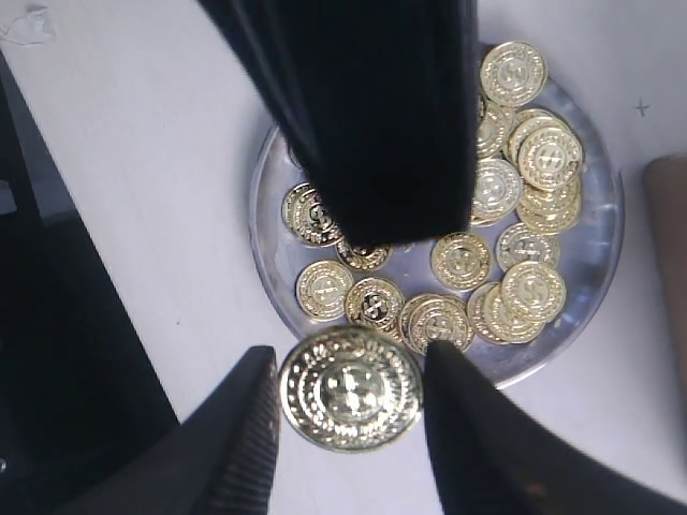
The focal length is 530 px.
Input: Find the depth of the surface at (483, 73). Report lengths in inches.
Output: About 11.4 inches
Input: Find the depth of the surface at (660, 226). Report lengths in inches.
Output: About 11.0 inches
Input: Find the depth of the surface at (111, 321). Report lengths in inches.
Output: About 12.3 inches
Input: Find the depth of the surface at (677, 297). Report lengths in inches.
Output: About 10.8 inches
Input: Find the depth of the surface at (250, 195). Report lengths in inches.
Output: About 12.0 inches
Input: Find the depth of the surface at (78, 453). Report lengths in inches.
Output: About 12.2 inches
